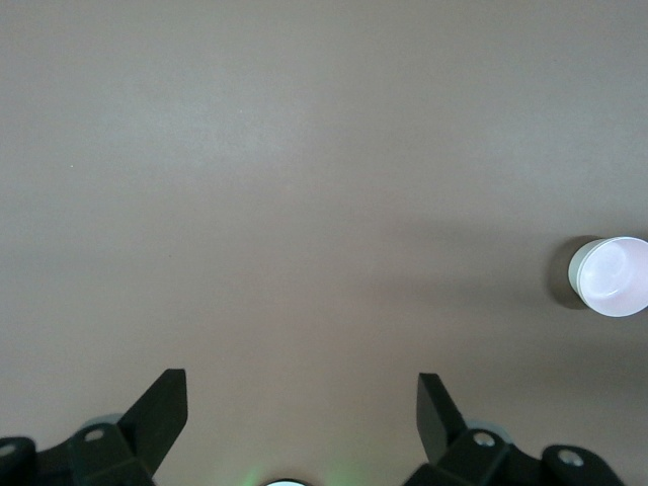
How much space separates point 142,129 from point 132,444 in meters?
0.591

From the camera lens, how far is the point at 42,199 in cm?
62.7

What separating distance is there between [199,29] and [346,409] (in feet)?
2.108

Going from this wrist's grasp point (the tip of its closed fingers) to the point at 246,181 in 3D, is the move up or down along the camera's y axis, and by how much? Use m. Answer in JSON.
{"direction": "up", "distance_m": 0.164}

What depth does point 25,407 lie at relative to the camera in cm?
69.2

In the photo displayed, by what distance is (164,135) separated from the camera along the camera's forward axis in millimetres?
602

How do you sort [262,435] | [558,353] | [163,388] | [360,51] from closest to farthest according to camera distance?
1. [163,388]
2. [360,51]
3. [558,353]
4. [262,435]

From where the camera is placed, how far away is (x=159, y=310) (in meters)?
0.651

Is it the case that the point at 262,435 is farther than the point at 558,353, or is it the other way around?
the point at 262,435

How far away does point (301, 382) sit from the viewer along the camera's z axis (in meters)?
0.661

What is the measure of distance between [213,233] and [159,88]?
0.763ft

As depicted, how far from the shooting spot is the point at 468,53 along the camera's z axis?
1.856 feet

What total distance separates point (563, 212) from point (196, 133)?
0.576 metres

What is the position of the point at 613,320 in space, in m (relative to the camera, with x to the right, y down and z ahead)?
(0.457, 0.117, 0.621)

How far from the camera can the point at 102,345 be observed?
2.186 feet

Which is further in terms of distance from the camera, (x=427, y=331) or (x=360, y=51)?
(x=427, y=331)

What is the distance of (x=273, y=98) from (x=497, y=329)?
0.506m

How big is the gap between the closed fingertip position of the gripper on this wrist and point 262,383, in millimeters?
537

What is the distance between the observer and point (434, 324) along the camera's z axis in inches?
25.03

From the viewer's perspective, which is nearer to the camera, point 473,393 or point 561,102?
point 561,102

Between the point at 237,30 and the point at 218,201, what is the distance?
25.4cm

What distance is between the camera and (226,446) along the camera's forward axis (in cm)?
68.8

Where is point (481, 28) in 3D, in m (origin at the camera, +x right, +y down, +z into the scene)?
(0.222, -0.314, 0.559)

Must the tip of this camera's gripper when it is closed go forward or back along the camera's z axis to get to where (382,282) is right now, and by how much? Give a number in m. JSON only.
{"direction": "forward", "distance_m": 0.464}

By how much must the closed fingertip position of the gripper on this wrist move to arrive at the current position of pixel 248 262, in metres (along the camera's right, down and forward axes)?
(-0.116, -0.038, 0.467)

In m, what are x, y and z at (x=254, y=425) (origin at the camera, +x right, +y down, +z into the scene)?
(-0.126, 0.310, 0.679)

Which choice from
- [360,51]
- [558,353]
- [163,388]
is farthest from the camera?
[558,353]
